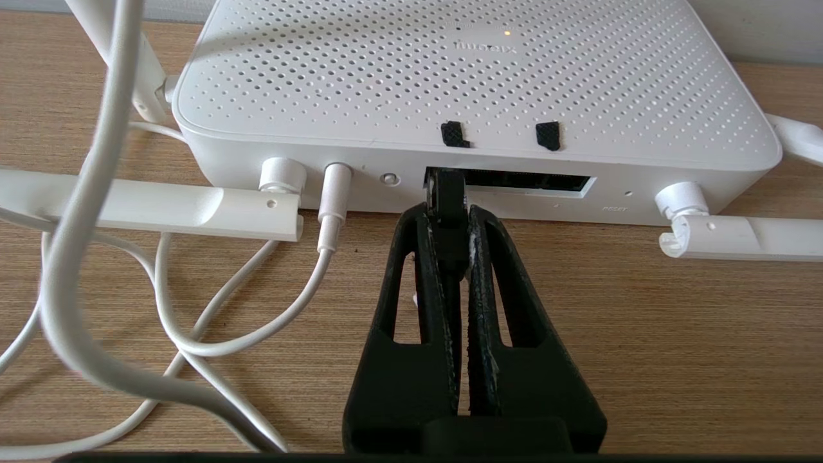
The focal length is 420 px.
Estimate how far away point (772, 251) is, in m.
0.127
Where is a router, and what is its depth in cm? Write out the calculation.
Pixel: (476, 83)
Edges: (173, 113), (764, 113)
Size in the image = 764 - 173 = 591 px
Actual size ~ 20.0 cm
Depth = focal length * actual size / size in the image = 420 * 20.0 / 591 = 14.2 cm
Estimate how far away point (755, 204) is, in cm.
16.8
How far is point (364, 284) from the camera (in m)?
0.135
